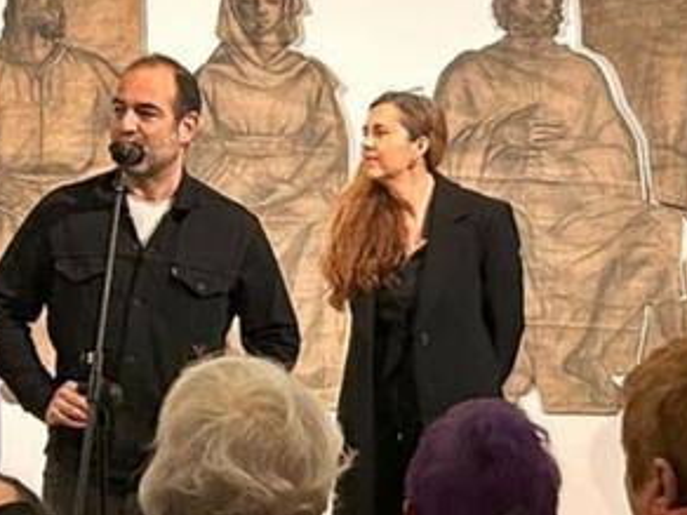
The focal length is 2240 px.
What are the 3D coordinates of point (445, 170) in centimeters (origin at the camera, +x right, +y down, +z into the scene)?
(37, -32, 818)

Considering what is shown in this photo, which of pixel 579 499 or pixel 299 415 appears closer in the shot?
pixel 299 415

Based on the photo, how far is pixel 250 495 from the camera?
2886mm

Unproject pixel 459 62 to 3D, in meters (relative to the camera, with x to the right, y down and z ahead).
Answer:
(0.42, -0.71, 8.20)

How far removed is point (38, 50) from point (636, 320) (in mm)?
2428

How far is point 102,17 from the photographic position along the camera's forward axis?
835 centimetres

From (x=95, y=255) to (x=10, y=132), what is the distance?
8.37ft

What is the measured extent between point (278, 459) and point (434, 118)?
3.63 metres

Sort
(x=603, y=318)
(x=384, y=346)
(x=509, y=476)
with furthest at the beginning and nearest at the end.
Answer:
(x=603, y=318)
(x=384, y=346)
(x=509, y=476)

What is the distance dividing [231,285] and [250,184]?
2.28 m

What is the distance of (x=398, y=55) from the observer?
8230 mm

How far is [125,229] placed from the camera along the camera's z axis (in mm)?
5949

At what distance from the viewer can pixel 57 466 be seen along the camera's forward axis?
5.88 m

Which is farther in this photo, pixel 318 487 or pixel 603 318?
pixel 603 318

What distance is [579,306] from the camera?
320 inches

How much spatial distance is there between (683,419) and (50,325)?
325 centimetres

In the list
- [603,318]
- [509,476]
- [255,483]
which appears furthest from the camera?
[603,318]

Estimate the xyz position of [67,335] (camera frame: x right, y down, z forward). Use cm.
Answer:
(-74, 21, 595)

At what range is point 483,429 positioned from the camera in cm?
366

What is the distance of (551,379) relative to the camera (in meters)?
8.16

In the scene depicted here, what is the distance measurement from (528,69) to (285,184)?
3.18 feet

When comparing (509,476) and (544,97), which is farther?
(544,97)

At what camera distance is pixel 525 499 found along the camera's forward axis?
364cm
